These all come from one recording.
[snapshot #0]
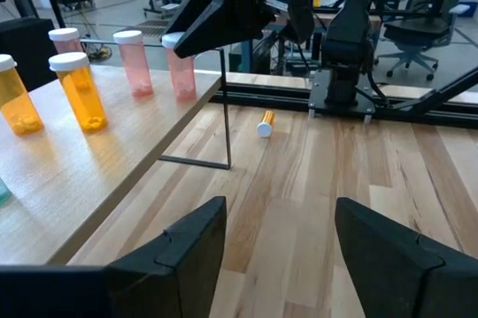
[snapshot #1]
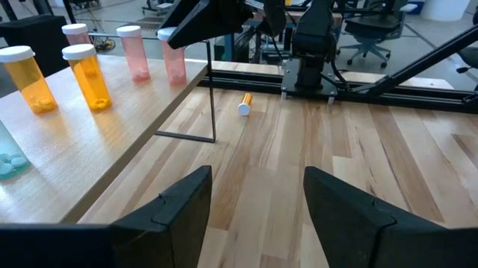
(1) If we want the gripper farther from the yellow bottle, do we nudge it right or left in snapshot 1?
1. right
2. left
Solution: 1. right
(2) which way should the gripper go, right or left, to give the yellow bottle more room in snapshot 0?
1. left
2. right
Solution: 2. right
